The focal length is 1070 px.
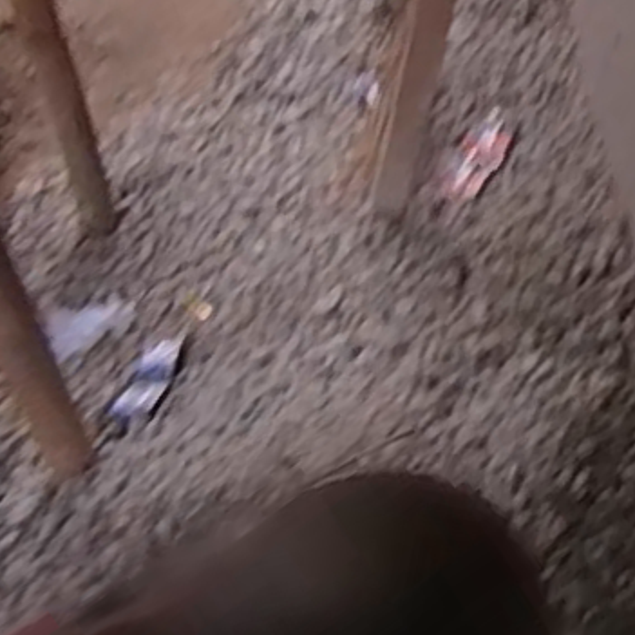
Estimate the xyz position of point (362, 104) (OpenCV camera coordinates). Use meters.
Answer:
(0.101, -0.477, 2.405)

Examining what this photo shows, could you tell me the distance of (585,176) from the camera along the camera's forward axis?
7.005 feet

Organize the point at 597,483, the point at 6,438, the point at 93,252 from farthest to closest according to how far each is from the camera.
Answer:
the point at 93,252 > the point at 6,438 > the point at 597,483

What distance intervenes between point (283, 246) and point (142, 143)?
45.3cm

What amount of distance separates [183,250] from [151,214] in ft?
0.41

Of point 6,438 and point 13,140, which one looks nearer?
point 6,438

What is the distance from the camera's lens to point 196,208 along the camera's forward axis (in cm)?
221.2

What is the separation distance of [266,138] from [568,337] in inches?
34.25

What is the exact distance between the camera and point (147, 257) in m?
2.12

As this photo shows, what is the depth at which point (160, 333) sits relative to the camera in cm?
198.5

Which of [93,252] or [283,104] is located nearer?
[93,252]

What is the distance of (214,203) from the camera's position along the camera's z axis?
2.23m

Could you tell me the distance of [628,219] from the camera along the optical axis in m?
2.02

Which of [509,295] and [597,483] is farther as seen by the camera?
[509,295]

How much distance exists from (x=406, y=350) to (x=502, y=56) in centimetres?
92.0

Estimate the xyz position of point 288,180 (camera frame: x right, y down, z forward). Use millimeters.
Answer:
(-61, -290, 2270)

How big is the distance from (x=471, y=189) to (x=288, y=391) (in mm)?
690

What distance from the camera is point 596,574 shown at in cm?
139.0

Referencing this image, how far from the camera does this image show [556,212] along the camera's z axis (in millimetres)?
2117

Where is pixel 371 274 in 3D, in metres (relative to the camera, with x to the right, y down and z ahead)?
(0.103, -0.082, 2.037)

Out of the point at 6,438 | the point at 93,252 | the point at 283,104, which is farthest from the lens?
the point at 283,104

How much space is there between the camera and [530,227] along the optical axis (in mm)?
2121

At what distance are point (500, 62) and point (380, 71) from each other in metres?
0.27
